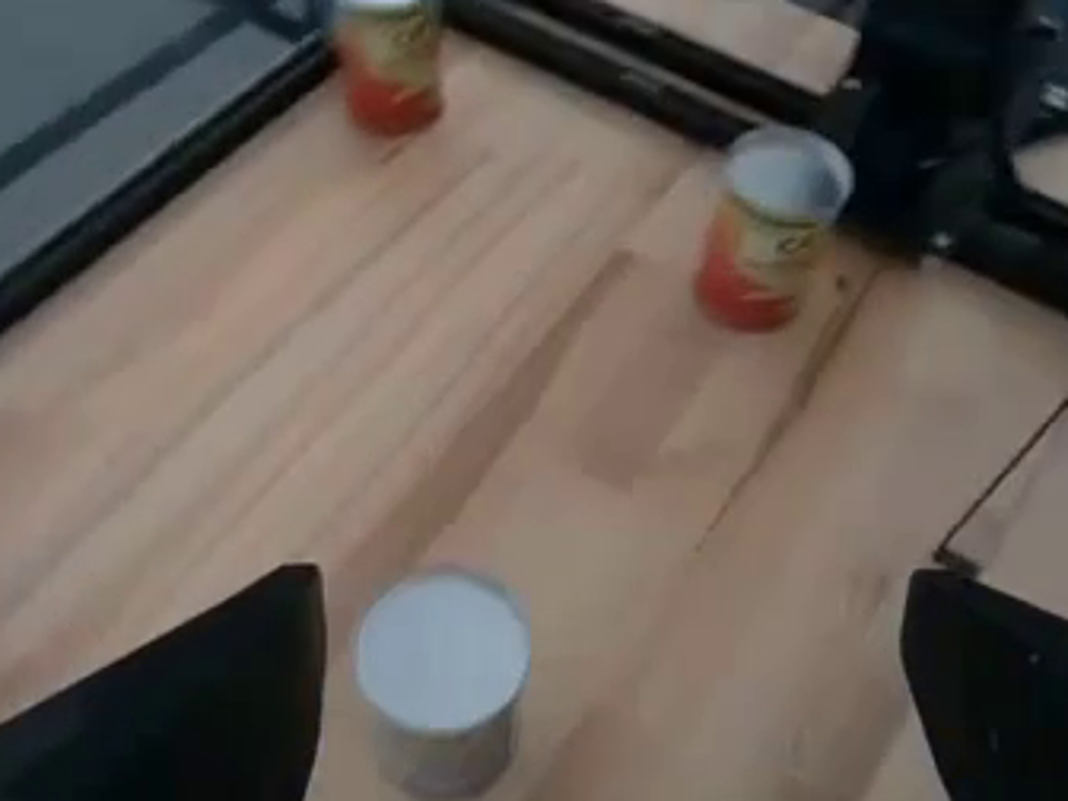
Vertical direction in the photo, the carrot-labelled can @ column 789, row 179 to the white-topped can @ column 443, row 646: down.
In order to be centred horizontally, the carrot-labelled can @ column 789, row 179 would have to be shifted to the left.
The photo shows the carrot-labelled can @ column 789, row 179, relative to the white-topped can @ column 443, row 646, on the right.
